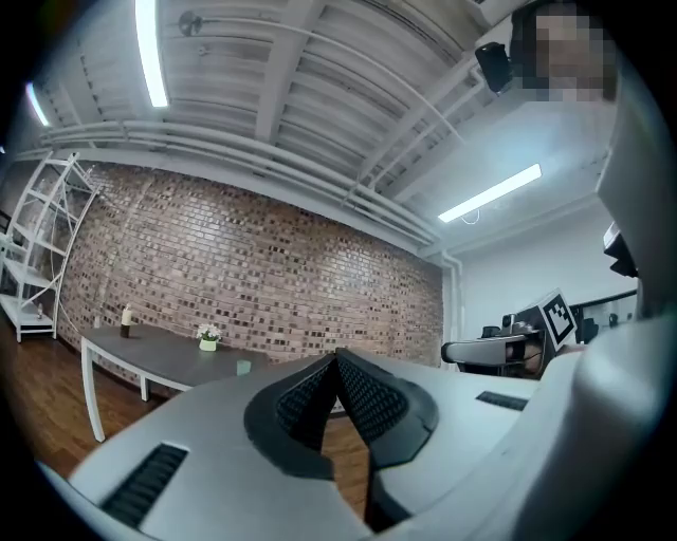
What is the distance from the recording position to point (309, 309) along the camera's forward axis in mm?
1601

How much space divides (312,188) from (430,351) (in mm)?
3048

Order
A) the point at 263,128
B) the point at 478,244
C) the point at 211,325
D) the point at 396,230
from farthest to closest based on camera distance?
the point at 396,230, the point at 478,244, the point at 263,128, the point at 211,325

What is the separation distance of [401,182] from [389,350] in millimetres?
2169

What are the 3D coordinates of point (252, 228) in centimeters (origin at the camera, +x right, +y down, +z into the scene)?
(-87.5, -41.8, 149.7)

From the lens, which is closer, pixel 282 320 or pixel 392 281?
pixel 282 320

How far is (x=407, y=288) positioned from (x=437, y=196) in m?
1.449

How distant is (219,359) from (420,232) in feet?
9.000

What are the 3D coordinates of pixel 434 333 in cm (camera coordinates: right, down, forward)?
(171.4, 114.2, 248.5)

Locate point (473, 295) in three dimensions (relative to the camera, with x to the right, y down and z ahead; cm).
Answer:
(224.9, 43.1, 217.2)

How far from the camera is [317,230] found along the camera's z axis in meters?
1.843

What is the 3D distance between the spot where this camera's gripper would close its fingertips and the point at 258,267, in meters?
1.553

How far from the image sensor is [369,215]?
6.518 ft

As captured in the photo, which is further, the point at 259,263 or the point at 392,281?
the point at 392,281

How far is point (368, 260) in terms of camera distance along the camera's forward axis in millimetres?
2100

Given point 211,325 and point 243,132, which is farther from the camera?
point 243,132

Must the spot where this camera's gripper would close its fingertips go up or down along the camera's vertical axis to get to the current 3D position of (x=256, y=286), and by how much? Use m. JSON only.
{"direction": "down", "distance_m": 0.112}

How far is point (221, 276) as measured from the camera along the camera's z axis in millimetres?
1277

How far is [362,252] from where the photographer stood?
6.840 ft

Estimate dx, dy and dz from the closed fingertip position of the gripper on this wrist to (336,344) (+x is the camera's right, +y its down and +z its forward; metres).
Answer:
(-0.019, 0.773, 1.536)

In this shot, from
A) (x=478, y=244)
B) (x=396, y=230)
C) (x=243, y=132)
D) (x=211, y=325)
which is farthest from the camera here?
(x=396, y=230)

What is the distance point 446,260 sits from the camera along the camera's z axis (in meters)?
2.490

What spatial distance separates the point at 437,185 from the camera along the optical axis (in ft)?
5.780

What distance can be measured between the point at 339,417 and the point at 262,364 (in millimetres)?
1283

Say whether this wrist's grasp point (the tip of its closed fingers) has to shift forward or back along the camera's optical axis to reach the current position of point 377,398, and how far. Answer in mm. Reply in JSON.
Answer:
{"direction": "back", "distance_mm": 52}

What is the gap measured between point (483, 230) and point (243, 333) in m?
3.128

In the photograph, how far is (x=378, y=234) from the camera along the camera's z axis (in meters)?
2.285
